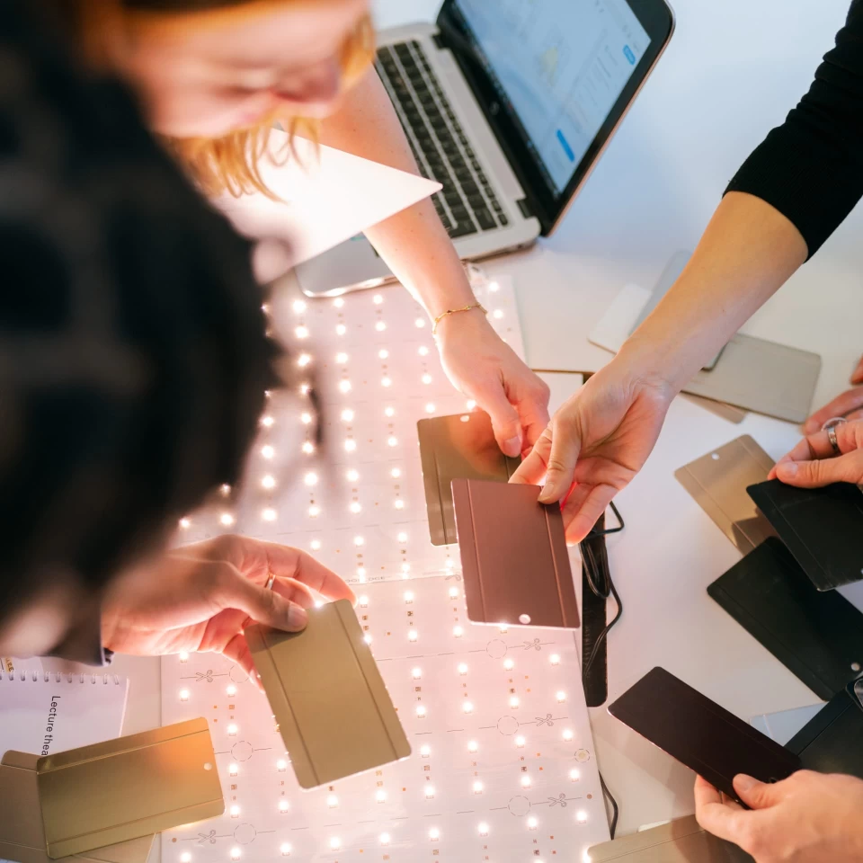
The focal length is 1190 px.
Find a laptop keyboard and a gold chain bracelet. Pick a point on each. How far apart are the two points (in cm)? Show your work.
Laptop keyboard: pixel (439, 142), depth ≈ 123.8 cm
Gold chain bracelet: pixel (454, 313), depth ≈ 107.5 cm
Gap across the image ≈ 19.4 cm
Depth gap = 123.8 - 107.5 = 16.3 cm
Straight-line distance = √(gap across the image² + depth gap²) = √(19.4² + 16.3²) = 25.3 cm
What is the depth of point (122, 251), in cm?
77.4
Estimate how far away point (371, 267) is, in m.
1.162
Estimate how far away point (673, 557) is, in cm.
104.0
